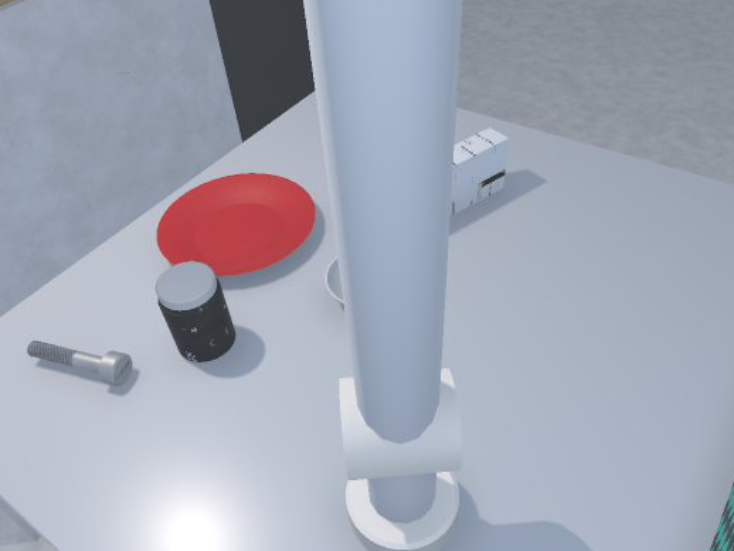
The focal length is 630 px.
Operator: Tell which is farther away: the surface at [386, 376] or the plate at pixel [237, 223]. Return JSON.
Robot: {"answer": "plate at pixel [237, 223]"}
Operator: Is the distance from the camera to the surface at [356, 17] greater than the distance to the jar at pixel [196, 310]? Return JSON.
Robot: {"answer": false}
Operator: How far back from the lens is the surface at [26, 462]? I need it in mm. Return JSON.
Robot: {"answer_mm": 661}
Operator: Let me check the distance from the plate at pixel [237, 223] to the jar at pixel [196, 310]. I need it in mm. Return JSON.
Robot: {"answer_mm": 265}
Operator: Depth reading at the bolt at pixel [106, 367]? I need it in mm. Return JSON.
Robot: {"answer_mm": 703}
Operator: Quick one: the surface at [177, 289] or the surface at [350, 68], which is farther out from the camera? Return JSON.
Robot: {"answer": "surface at [177, 289]"}
